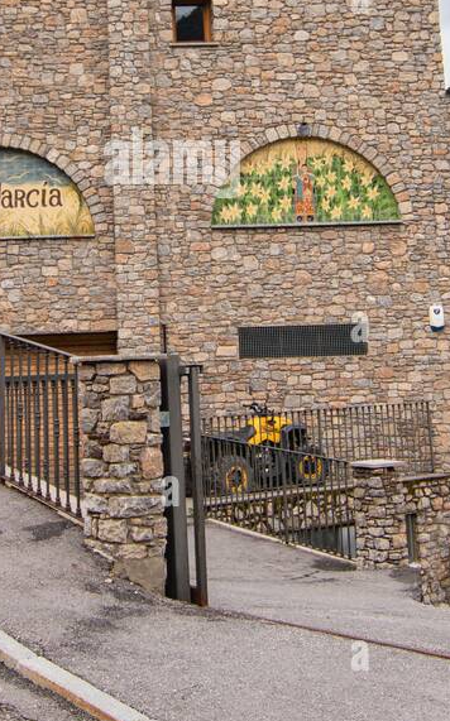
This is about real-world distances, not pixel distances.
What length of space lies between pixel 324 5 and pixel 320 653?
1531 centimetres

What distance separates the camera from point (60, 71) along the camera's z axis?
18.8 meters

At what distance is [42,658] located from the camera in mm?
6145

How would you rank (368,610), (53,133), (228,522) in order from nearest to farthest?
1. (368,610)
2. (228,522)
3. (53,133)

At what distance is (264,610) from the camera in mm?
8375

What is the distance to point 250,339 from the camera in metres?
19.3

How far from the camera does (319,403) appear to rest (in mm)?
19355

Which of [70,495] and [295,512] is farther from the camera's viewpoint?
[295,512]

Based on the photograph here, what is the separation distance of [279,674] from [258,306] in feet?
44.0

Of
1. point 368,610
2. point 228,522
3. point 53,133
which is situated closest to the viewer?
point 368,610

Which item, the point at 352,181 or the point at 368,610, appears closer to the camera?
the point at 368,610

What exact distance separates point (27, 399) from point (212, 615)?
9.94ft

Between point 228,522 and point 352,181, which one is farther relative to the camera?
point 352,181

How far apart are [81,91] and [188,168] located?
239cm

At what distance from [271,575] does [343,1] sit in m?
12.1

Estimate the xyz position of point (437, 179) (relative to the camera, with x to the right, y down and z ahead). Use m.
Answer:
(3.91, -3.34, 19.75)

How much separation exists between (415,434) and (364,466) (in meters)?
3.16

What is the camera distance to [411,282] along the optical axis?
19.7 meters

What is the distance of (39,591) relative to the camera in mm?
7366

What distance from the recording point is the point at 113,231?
18.9m

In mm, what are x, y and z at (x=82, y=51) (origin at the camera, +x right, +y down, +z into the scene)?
(-2573, -5603, 18914)

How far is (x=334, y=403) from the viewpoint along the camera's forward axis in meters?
19.5

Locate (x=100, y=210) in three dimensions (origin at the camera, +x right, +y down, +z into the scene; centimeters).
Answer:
(-222, -268, 1895)
